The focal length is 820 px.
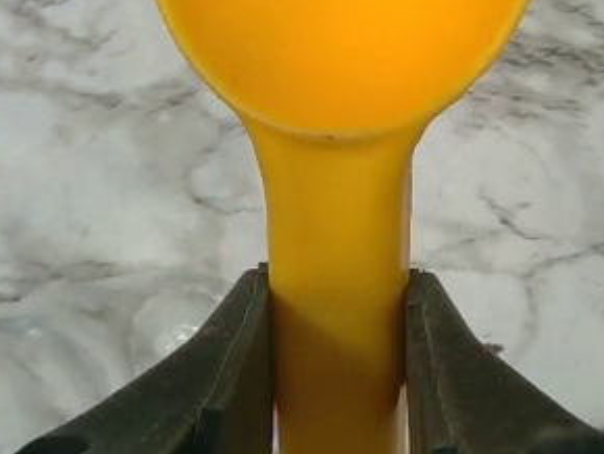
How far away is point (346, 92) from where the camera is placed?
0.113 meters

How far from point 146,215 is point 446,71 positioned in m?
0.270

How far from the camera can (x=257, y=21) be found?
0.369ft

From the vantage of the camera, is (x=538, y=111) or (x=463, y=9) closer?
(x=463, y=9)

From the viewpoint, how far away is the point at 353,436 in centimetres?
13.8

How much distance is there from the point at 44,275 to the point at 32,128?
67 millimetres

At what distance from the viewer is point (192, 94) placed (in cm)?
35.9

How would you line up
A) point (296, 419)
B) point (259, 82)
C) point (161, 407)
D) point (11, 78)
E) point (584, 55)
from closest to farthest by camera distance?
point (161, 407), point (259, 82), point (296, 419), point (584, 55), point (11, 78)

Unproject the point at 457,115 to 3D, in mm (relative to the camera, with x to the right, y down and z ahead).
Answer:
(63, -45, 325)

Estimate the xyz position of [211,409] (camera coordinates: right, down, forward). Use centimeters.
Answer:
(-0.9, 1.9, 8.8)

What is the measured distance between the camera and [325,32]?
11.1 centimetres

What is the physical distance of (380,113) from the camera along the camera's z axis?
0.114 m

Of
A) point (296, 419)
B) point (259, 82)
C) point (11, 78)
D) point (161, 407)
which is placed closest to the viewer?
point (161, 407)

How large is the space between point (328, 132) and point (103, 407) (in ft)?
0.155

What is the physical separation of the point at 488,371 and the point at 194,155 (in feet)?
0.905

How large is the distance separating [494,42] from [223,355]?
56 mm

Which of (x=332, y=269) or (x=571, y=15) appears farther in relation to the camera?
(x=571, y=15)

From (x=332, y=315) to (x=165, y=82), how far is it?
0.254 metres

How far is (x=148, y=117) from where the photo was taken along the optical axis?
0.365m

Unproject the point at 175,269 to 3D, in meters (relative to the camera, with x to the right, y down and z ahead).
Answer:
(-0.054, 0.018, 0.363)

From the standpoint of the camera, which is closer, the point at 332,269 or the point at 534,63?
the point at 332,269

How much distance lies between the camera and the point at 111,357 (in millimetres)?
374

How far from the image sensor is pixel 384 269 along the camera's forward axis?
126mm
